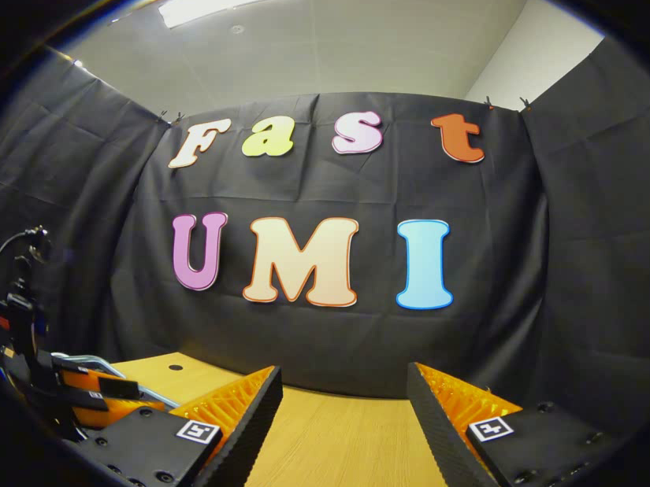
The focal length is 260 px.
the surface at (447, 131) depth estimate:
83.6 cm
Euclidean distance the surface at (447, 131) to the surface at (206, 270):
111.8 cm
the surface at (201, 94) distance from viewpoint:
221.2 cm
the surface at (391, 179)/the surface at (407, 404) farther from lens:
The surface at (391, 179)
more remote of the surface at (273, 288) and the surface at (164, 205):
The surface at (164, 205)
